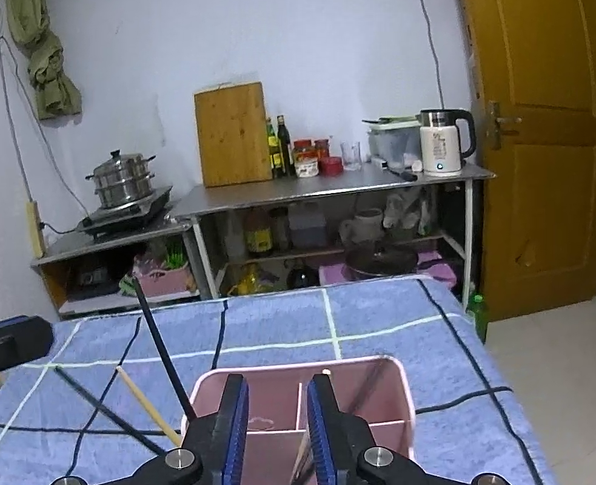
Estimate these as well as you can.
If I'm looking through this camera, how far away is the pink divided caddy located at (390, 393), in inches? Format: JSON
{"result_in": 9.8}
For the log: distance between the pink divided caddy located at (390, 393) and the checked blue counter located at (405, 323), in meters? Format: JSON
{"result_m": 0.273}
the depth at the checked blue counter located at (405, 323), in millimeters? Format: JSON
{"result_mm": 508}
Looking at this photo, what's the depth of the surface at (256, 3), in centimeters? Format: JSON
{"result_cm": 143.4}
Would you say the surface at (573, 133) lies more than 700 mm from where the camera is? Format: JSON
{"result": true}
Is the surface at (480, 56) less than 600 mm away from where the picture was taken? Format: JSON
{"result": false}
